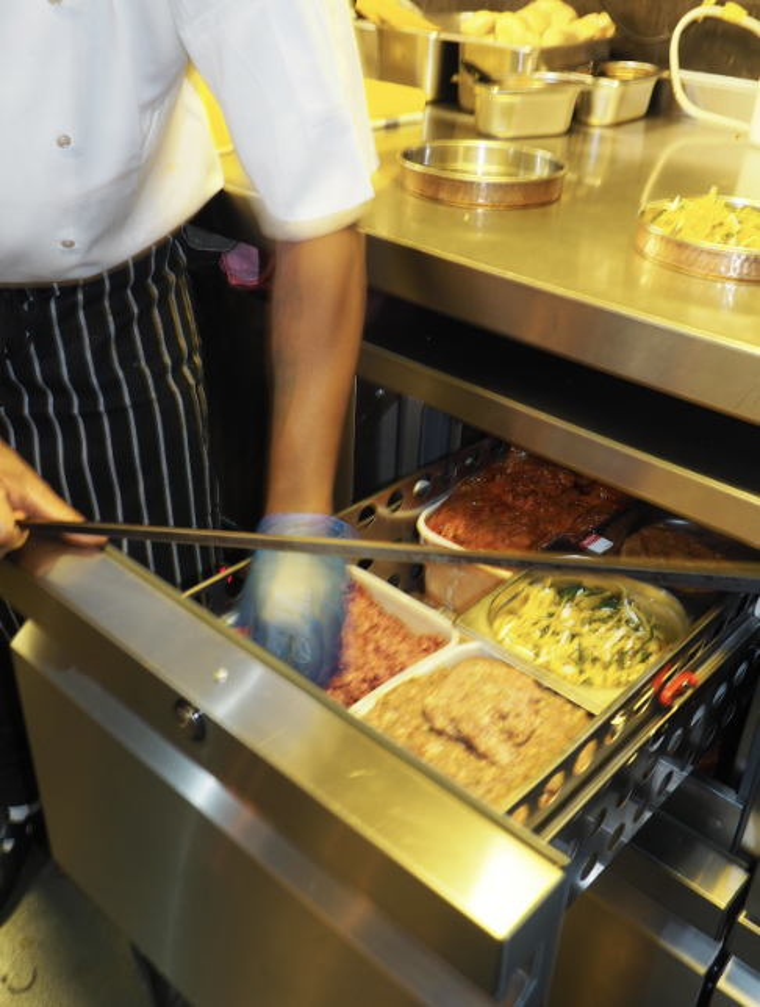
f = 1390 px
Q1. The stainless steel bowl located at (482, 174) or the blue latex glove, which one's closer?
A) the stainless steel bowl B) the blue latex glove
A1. B

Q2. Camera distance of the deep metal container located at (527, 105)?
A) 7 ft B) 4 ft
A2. A

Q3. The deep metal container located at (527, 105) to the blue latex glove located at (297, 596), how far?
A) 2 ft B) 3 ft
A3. B

